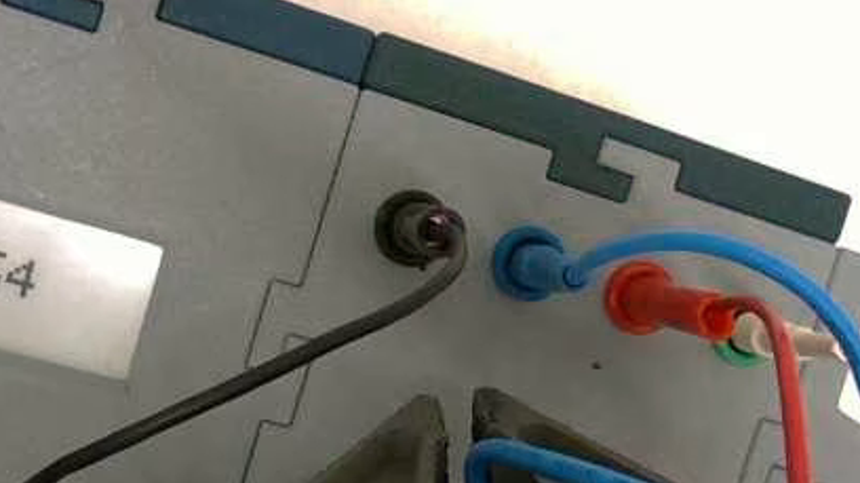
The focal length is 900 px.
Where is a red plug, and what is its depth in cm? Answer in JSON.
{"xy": [650, 304], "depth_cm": 16.5}
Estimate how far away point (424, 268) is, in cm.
16.5
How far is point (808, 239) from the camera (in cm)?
17.9
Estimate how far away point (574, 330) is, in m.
0.171
